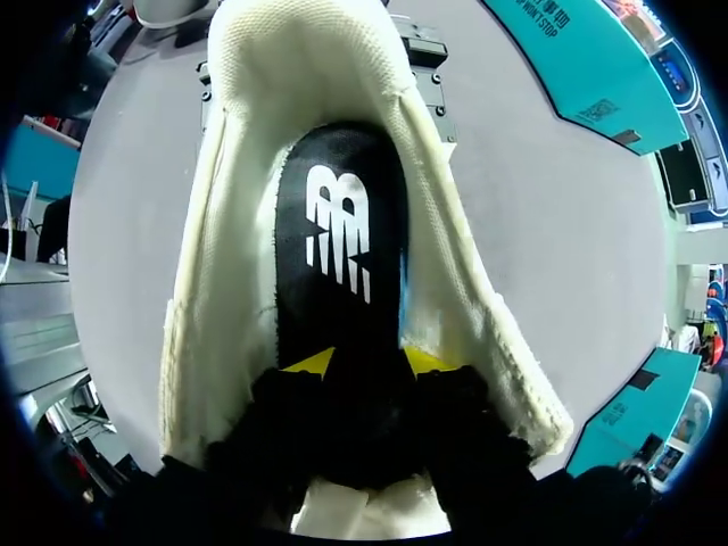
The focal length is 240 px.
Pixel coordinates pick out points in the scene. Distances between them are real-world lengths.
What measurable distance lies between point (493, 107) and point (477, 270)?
0.557ft

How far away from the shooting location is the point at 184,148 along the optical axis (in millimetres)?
132

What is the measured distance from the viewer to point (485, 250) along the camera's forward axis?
0.481 ft

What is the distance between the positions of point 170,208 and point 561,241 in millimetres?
308

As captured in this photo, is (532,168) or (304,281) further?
(532,168)

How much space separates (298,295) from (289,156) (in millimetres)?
66

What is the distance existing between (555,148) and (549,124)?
0.092ft

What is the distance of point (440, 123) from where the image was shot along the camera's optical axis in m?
0.102

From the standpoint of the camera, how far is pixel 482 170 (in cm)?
14.8

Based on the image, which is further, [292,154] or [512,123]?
[512,123]

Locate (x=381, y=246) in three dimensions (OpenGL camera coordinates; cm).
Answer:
(0.6, 0.7, -10.7)

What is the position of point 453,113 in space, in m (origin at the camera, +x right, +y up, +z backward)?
(0.063, 0.111, -0.147)

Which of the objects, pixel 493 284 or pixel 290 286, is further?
pixel 493 284

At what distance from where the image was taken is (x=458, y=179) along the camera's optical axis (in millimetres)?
146

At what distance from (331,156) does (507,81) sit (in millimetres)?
201

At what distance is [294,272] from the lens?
0.351ft

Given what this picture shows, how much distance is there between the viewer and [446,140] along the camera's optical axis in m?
0.103

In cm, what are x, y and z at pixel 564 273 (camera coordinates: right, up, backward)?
(16.3, -1.0, -15.2)

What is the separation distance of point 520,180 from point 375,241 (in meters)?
0.131

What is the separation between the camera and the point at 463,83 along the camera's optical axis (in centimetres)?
14.9

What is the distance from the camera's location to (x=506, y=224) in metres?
0.148
